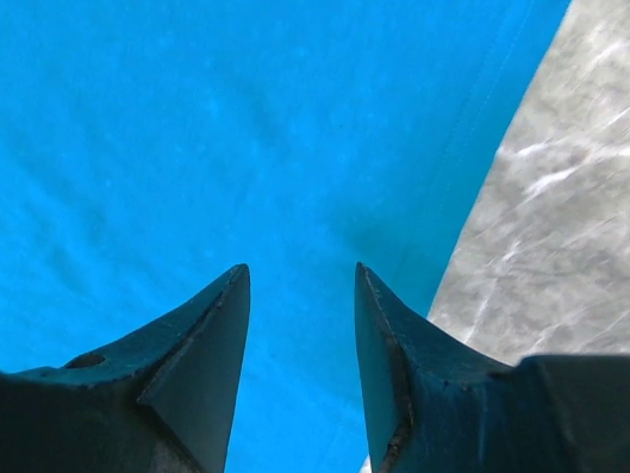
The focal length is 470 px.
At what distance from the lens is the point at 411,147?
0.19 m

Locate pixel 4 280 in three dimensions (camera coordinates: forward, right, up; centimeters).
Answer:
(22.1, -14.7, -2.1)

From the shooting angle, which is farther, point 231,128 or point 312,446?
point 312,446

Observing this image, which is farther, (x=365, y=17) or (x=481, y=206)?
(x=481, y=206)

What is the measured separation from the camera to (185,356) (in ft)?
0.27

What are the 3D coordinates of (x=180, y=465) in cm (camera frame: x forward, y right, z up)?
(8.0, -2.3, -3.9)

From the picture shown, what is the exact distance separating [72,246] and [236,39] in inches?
4.69

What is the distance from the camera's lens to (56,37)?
17.4 cm

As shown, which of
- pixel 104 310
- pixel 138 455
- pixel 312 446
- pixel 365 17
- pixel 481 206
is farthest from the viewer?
pixel 312 446

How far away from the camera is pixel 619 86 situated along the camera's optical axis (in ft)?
0.56

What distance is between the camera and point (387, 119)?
0.597 feet

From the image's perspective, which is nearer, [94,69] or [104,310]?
[94,69]

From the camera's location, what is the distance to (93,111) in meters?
0.19

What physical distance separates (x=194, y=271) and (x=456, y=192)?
120mm

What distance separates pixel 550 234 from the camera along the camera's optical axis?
0.20 metres

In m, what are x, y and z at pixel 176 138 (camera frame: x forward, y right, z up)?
(0.189, -0.056, 0.040)

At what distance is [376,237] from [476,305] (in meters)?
0.06

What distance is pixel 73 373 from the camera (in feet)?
0.22

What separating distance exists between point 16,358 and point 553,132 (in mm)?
274

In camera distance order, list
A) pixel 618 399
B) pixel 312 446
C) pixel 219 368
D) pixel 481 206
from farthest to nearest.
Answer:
pixel 312 446, pixel 481 206, pixel 219 368, pixel 618 399

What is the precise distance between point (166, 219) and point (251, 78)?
0.07 m

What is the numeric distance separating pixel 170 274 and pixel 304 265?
62 mm

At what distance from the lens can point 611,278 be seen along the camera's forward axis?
20.6cm
